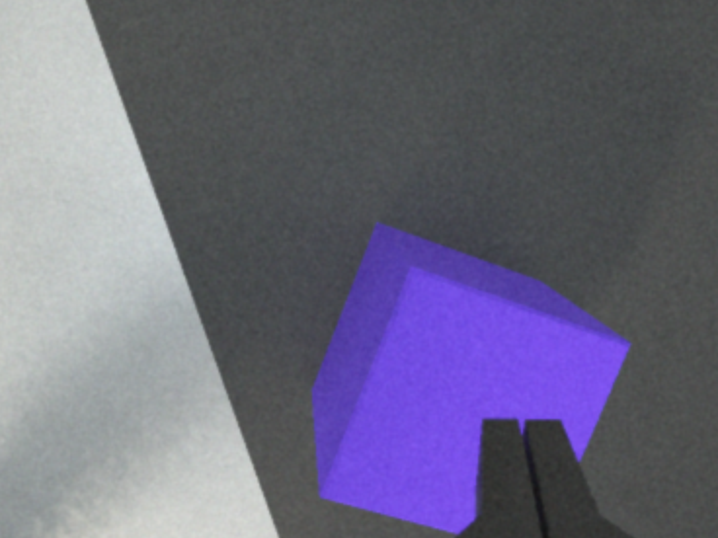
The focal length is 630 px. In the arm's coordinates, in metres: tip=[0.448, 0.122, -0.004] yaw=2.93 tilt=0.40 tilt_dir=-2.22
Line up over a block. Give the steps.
Block: pixel (445, 377)
Going straight down, the gripper lands at: (455, 363)
Gap right in the picture ~ -0.002 m
Gap up in the picture ~ -0.004 m
Picture right, in the arm's axes = (cos(yaw), sin(yaw)) = (cos(2.93), sin(2.93)) = (-0.978, 0.210)
Picture up, in the arm's axes = (-sin(yaw), cos(yaw)) = (-0.210, -0.978)
Move = gap right * picture right + gap up * picture up = -0.002 * (-0.978, 0.210) + (-0.004) * (-0.210, -0.978) = (0.003, 0.003) m
Target = tip + move = (0.448, 0.122) + (0.003, 0.003) = (0.451, 0.125) m
Length of the move = sqrt(0.003**2 + 0.003**2) = 0.004 m
Lined up before the move (within 0.02 m)? 0.004 < 0.02, so yes
